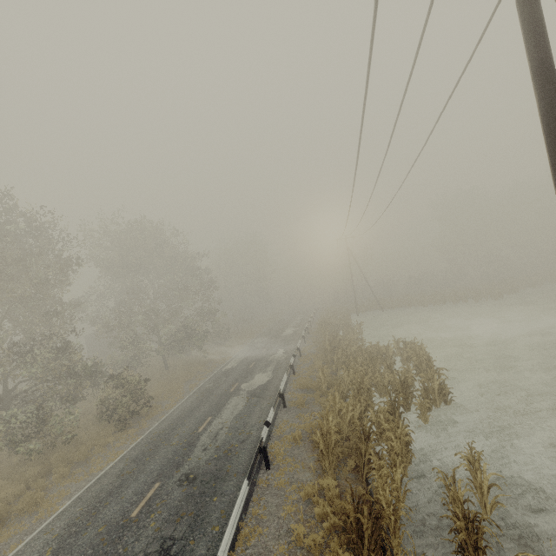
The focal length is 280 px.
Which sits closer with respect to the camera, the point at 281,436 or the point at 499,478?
the point at 499,478

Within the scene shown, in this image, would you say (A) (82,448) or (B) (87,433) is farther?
(B) (87,433)

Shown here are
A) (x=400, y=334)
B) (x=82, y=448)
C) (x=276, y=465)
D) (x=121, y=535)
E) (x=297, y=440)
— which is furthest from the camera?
(x=400, y=334)

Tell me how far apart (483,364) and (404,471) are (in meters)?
11.6

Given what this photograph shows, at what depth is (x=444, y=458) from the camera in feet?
31.9

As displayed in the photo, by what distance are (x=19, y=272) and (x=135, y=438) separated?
11.7 meters

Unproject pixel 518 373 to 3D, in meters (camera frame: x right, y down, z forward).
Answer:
(12.91, 5.16, 14.94)

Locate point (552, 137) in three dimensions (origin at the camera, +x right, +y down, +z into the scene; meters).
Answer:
(3.53, -1.80, 3.57)

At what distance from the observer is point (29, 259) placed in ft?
52.2

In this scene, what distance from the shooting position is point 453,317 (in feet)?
99.2

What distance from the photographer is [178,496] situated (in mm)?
9648

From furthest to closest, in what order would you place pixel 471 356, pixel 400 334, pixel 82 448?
pixel 400 334
pixel 471 356
pixel 82 448

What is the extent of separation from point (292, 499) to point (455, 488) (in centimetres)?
474

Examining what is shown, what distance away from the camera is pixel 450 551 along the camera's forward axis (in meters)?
6.64

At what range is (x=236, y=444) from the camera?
12297 millimetres

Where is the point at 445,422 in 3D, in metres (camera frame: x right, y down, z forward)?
(7.12, 6.16, 11.84)

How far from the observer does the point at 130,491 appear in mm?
10484

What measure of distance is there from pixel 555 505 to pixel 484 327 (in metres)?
20.3

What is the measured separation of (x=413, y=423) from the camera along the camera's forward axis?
40.0 feet

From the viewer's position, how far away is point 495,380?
14.7m

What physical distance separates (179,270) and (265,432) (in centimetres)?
2221
